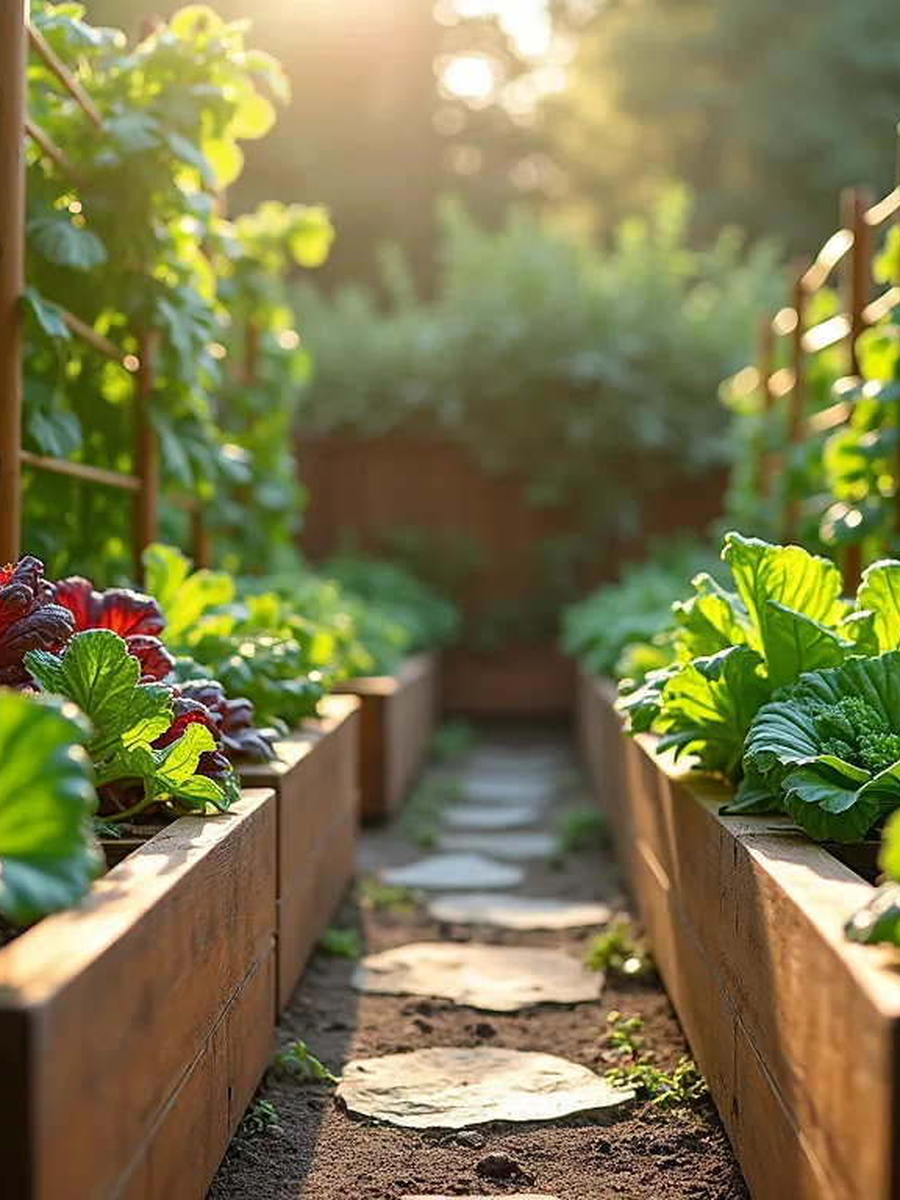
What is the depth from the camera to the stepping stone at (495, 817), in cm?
528.9
